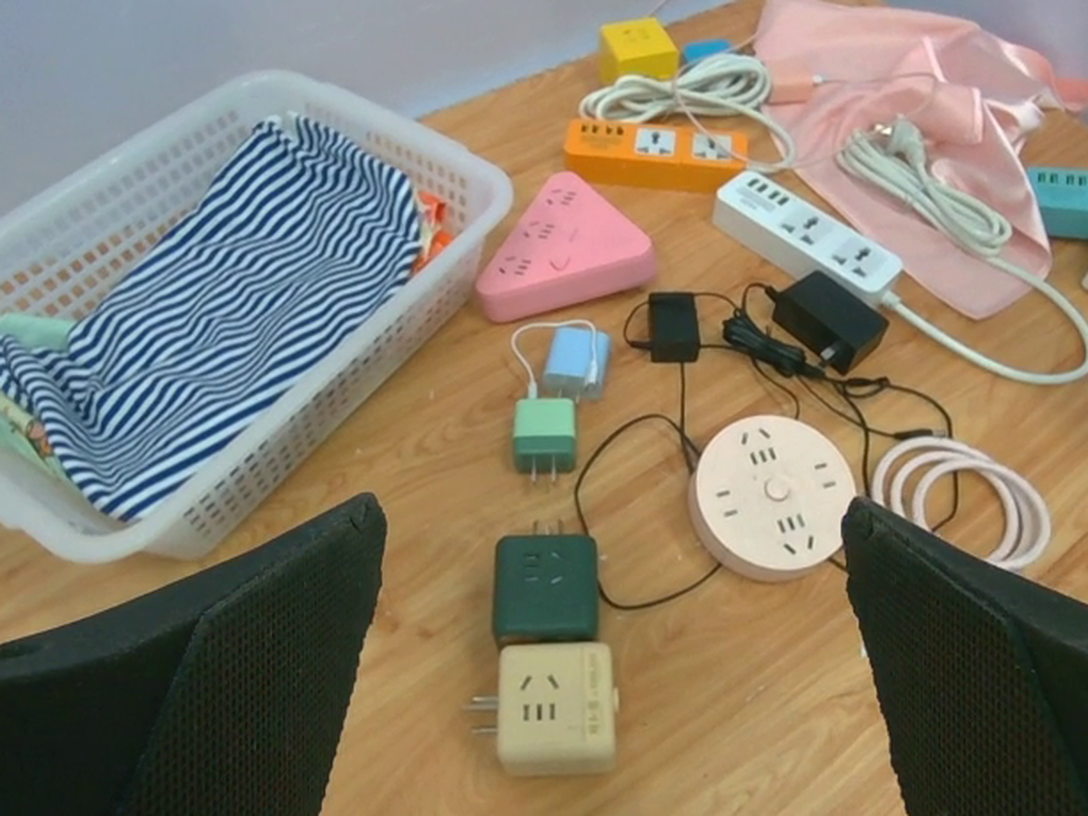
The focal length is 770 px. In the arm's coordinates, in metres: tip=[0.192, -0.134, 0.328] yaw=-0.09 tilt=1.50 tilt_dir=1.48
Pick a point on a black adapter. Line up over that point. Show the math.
Black adapter: pixel (822, 313)
Going straight down, the gripper lands at: (610, 789)
Offset right in the picture ≈ 0.148 m
Offset up in the picture ≈ 0.311 m
Picture right, in the arm's axes = (cos(yaw), sin(yaw)) = (cos(-0.09), sin(-0.09)) = (0.996, -0.090)
Picture up, in the arm's axes = (-sin(yaw), cos(yaw)) = (0.090, 0.996)
Move = offset right × picture right + offset up × picture up = 0.148 × (0.996, -0.090) + 0.311 × (0.090, 0.996) = (0.175, 0.296) m
Goal = tip + move = (0.192, -0.134) + (0.175, 0.296) = (0.367, 0.162) m
Length of the move = √(0.175² + 0.296²) = 0.344 m
Lined up to begin with (within 0.02 m)? 0.344 ≥ 0.02, so no
